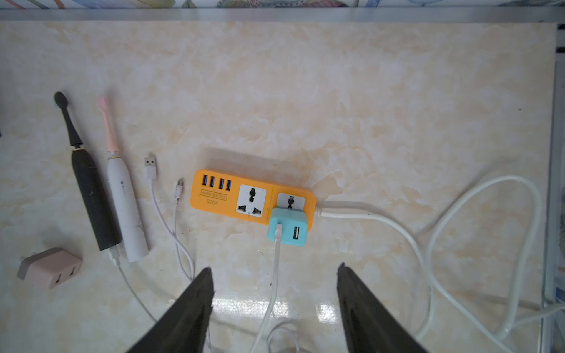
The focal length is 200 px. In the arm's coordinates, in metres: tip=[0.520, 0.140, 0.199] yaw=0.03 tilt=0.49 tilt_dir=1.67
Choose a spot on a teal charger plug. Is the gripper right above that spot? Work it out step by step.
Teal charger plug: at (293, 221)
Where the gripper would land: (281, 227)
Gap right in the picture ≈ 0.012 m
Gap up in the picture ≈ 0.006 m
Picture right, in the arm's axes = (cos(yaw), sin(yaw)) = (cos(0.03), sin(0.03)) = (1.000, 0.030)
Picture up, in the arm's axes = (-sin(yaw), cos(yaw)) = (-0.030, 1.000)
Move = gap right × picture right + gap up × picture up = 0.012 × (1.000, 0.030) + 0.006 × (-0.030, 1.000) = (0.012, 0.006) m
Target = tip + move = (0.520, 0.140) + (0.012, 0.006) = (0.532, 0.146) m
Distance to move = √(0.012² + 0.006²) = 0.013 m
Lined up (within 0.02 m)? 0.013 < 0.02, so yes
